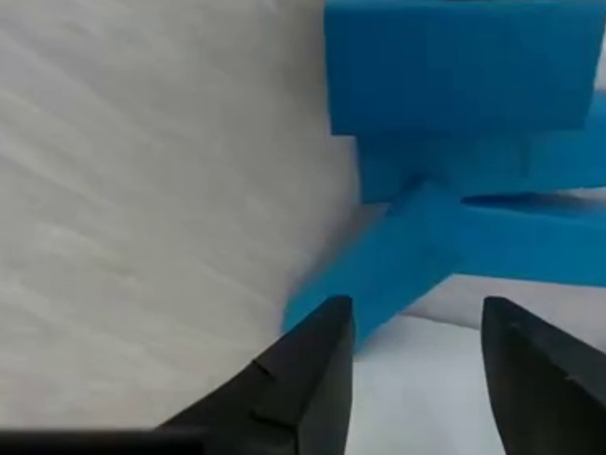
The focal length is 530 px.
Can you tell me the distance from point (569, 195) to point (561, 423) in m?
0.102

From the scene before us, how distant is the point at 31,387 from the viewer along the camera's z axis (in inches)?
8.79

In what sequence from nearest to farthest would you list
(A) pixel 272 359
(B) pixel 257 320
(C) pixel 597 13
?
(A) pixel 272 359 → (C) pixel 597 13 → (B) pixel 257 320

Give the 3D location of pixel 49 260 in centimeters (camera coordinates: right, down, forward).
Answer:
(-8.3, 1.1, 18.8)

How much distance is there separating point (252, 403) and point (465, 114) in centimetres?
8.5

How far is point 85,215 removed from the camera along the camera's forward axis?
177 mm

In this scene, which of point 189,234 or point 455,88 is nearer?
point 455,88

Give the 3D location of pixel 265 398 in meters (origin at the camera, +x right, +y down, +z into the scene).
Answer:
(-0.004, 0.021, 0.064)

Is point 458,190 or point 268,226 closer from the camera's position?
point 458,190

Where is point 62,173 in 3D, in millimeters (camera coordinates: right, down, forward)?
(-71, -16, 170)

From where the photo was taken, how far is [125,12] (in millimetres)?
143

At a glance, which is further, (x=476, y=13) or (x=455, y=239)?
(x=455, y=239)

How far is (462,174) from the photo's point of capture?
5.51 inches

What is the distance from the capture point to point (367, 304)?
0.156 m

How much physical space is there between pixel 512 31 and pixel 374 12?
0.098 ft

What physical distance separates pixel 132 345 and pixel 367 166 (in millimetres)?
119

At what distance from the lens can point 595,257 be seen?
0.490ft

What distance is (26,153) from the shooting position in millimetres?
168

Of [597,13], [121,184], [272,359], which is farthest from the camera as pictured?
[121,184]

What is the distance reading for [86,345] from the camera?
208 millimetres

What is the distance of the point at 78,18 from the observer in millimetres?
145

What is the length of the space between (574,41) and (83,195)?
14.5cm

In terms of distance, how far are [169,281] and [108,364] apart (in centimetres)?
5.1
